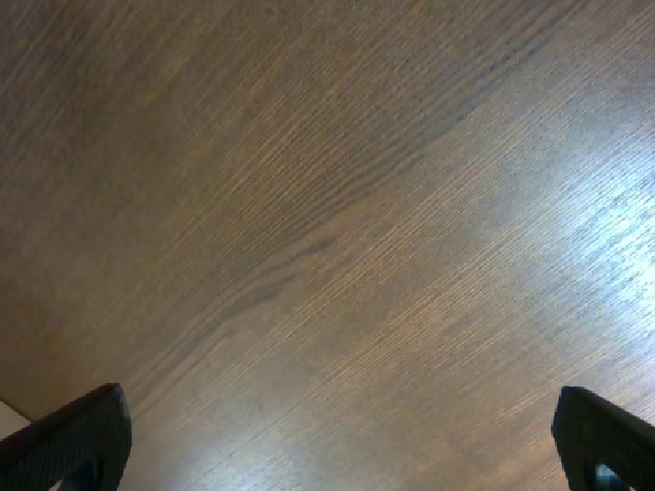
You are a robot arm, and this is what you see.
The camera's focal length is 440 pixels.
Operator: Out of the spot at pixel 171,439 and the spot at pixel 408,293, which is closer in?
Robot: spot at pixel 408,293
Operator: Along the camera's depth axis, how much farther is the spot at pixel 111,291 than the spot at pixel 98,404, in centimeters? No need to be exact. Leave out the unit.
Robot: 22
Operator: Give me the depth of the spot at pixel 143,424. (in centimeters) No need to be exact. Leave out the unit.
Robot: 34
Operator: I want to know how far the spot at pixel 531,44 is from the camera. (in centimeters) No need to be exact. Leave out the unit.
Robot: 23
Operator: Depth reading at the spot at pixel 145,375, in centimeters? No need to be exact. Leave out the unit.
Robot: 33
